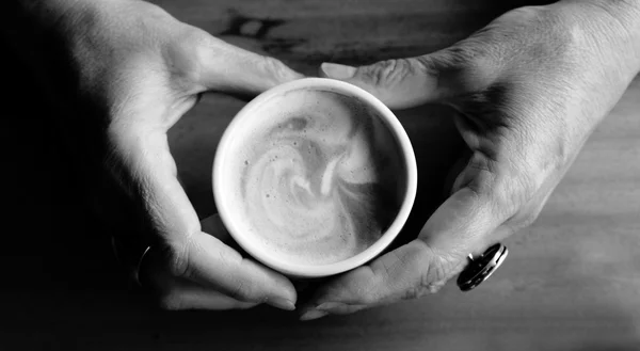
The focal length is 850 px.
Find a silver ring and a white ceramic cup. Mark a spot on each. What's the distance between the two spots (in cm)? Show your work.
Silver ring: at (481, 267), depth ~ 35.7 cm
White ceramic cup: at (233, 174), depth ~ 33.4 cm
Offset across the image ~ 10.9 cm
Depth offset = 35.7 - 33.4 = 2.3 cm
Total distance = sqrt(offset across the image**2 + depth offset**2) = sqrt(10.9**2 + 2.3**2) = 11.1 cm
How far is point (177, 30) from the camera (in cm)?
34.8
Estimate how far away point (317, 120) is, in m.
0.342
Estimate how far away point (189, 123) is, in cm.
40.5
